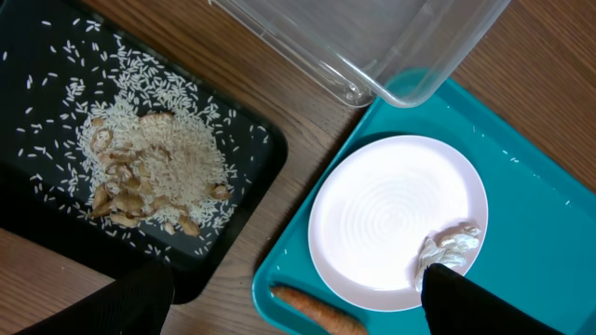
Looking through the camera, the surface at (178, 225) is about 0.293 m away.
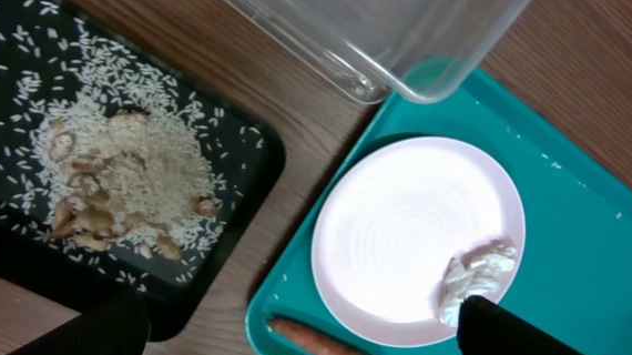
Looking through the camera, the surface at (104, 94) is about 0.258 m away.
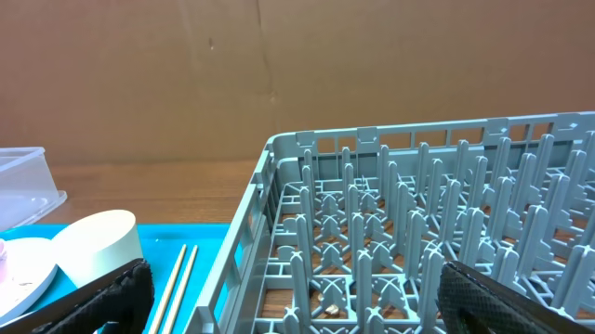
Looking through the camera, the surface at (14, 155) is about 0.549 m away.
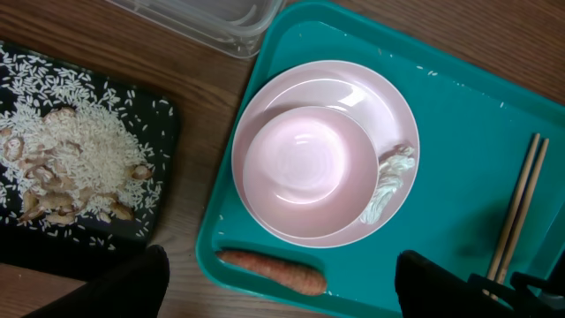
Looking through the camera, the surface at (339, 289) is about 0.335 m away.
